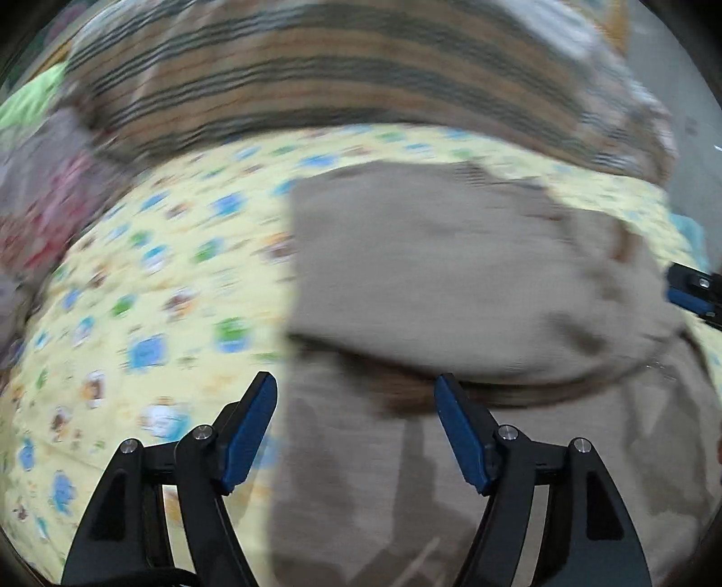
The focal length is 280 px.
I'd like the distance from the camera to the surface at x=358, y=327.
About 147 mm.

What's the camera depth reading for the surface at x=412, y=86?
About 292 mm.

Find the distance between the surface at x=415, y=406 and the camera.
About 134 mm.

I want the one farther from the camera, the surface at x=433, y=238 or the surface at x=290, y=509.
The surface at x=433, y=238.

